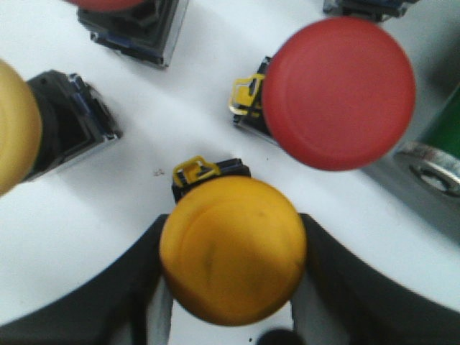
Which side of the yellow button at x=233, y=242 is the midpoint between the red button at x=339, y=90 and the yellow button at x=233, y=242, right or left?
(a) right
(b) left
(a)

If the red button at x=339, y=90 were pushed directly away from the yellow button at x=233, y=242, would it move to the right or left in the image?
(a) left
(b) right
(b)

